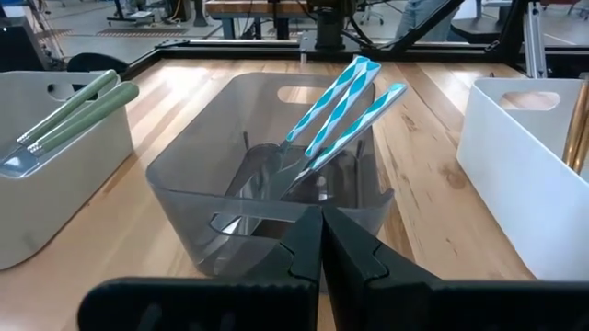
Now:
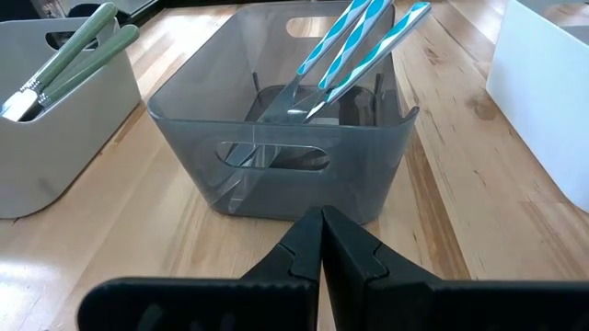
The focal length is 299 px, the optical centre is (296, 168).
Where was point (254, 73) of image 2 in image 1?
[245, 132]
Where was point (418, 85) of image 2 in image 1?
[396, 150]
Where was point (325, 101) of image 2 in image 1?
[311, 168]
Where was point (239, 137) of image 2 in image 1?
[229, 209]
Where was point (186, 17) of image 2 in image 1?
[183, 69]
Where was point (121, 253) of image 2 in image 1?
hidden
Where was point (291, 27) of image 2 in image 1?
[281, 93]
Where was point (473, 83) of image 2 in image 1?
[445, 151]
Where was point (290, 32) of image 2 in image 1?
[280, 98]
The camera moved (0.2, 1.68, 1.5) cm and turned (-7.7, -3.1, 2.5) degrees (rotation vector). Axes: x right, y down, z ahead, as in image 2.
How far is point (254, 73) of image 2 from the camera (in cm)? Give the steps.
In image 1: (245, 132)
Lens distortion: small
Corrected for the turn = (245, 132) rotated by (7.7, 3.1, -2.5) degrees = (258, 93)
Disparity in y = 93 − 73 = 20 px
Pixels from centre = 93 − 168 = -75 px
Depth = (focal length × move down − pixels from centre × move ahead) ÷ disparity = (299 × 1.68 − (-75) × 1.5) ÷ 20 = (502.32 − (-112.5)) ÷ 20 = 614.82 ÷ 20 = 30.7 cm
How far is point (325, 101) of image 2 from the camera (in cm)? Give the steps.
In image 1: (311, 168)
Lens distortion: small
Corrected for the turn = (311, 168) rotated by (7.7, 3.1, -2.5) degrees = (327, 126)
Disparity in y = 126 − 101 = 25 px
Pixels from centre = 126 − 168 = -42 px
Depth = (focal length × move down − pixels from centre × move ahead) ÷ disparity = (299 × 1.68 − (-42) × 1.5) ÷ 25 = (502.32 − (-63)) ÷ 25 = 565.32 ÷ 25 = 22.6 cm
